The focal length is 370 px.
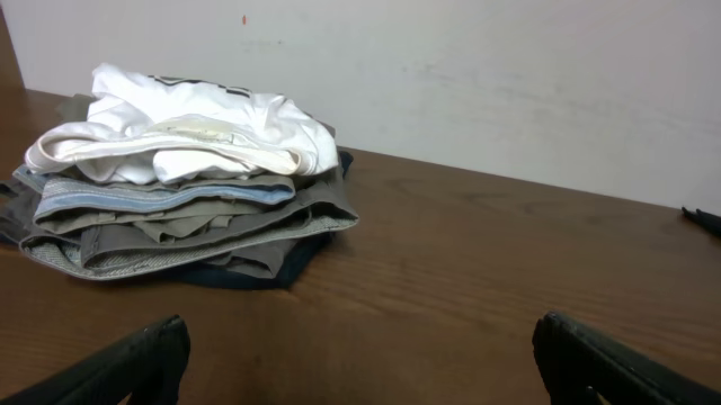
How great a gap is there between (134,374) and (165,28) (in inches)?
23.57

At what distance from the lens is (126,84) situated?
0.35 metres

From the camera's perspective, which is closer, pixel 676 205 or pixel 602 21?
pixel 602 21

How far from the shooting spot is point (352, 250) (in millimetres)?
390

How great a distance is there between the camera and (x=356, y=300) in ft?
1.09

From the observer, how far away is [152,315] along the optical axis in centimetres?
27.9

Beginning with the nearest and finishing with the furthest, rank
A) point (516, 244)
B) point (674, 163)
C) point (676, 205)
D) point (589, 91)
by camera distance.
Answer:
point (516, 244)
point (589, 91)
point (674, 163)
point (676, 205)

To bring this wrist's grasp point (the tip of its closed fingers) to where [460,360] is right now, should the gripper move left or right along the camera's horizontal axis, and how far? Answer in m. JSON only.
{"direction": "right", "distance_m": 0.080}

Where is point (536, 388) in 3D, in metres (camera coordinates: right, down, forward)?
(0.137, 0.147, 0.286)

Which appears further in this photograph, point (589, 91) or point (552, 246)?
point (589, 91)

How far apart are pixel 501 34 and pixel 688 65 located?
0.937 ft

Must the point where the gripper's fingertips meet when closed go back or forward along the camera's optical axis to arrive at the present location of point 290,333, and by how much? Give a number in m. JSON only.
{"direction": "forward", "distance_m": 0.192}

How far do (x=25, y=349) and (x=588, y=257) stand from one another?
56.1 cm

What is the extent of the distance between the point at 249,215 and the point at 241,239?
2.0 centimetres

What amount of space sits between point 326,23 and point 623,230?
1.776ft

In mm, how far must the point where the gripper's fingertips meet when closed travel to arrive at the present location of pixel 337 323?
221

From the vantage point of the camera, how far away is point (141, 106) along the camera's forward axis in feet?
1.16

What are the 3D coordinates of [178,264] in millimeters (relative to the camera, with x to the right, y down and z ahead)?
(-139, 47, 274)

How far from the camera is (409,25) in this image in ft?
1.71

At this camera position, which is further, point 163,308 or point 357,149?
point 357,149

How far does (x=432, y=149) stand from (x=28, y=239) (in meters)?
0.52

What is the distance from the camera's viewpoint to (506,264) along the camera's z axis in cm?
41.9

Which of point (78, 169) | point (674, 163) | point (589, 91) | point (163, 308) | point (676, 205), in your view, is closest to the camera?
point (78, 169)

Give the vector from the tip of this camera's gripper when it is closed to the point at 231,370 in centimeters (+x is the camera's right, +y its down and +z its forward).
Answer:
(-9.1, 8.3, 15.8)

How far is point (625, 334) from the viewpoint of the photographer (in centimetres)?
35.6

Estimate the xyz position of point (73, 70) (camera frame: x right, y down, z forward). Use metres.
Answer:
(-0.456, -0.209, 0.569)

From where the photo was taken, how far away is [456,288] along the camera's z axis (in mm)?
369
